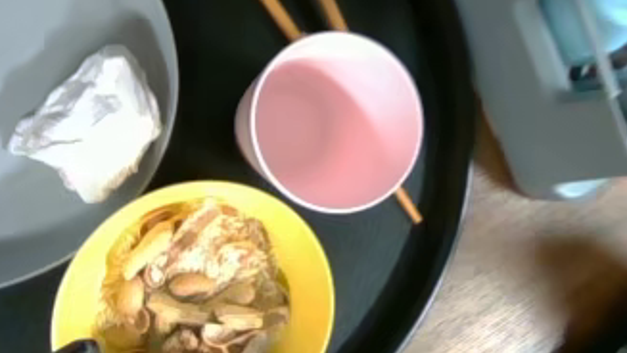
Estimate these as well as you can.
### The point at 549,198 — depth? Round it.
approximately 39 cm

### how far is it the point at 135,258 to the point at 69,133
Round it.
approximately 6 cm

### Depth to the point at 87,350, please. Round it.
approximately 10 cm

